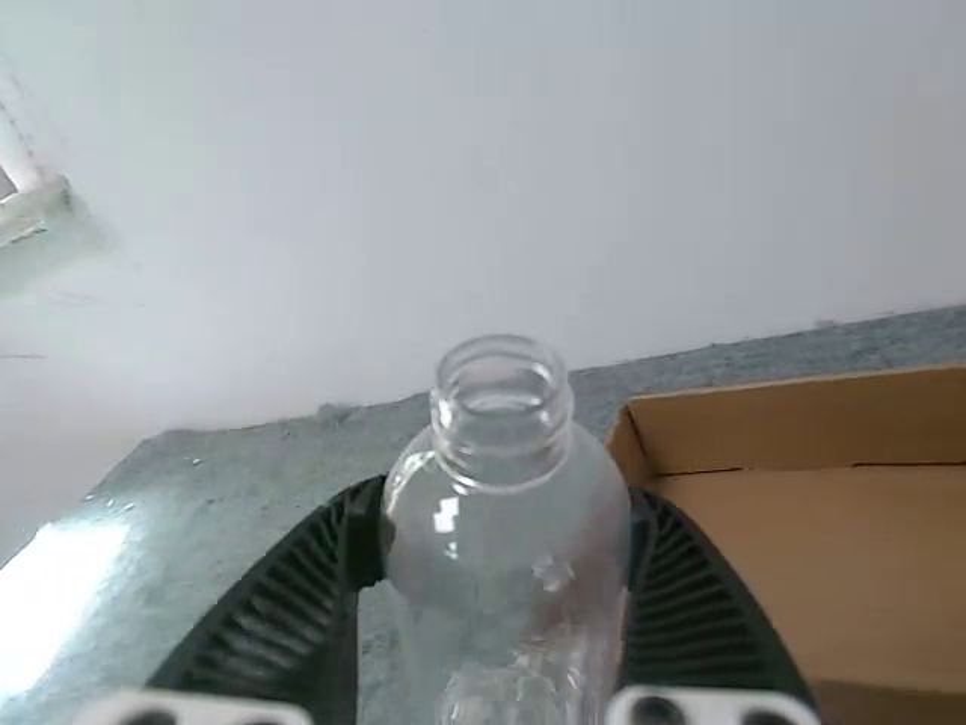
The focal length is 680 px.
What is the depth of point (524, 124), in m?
0.439
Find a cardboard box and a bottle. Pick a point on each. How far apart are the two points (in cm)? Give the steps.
Cardboard box: at (826, 482), depth: about 33.5 cm
Bottle: at (504, 536), depth: about 10.8 cm
Offset in the image plane: about 16.4 cm
Depth offset = 33.5 - 10.8 = 22.7 cm
Total distance = sqrt(offset in the image plane^2 + depth offset^2) = sqrt(16.4^2 + 22.7^2) = 28.0 cm
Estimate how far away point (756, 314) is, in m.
0.465
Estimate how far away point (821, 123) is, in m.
0.390
